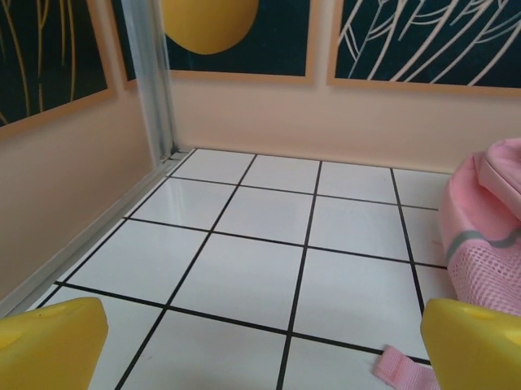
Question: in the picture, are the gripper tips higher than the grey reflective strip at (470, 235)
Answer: No.

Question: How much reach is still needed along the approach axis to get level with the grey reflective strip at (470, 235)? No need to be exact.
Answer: Around 13 cm to go.

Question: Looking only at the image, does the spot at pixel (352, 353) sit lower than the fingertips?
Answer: Yes.

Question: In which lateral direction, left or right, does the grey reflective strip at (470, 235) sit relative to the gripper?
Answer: Right!

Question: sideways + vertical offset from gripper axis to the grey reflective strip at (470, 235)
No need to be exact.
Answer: Move the gripper 15 cm to the right and 5 cm down.

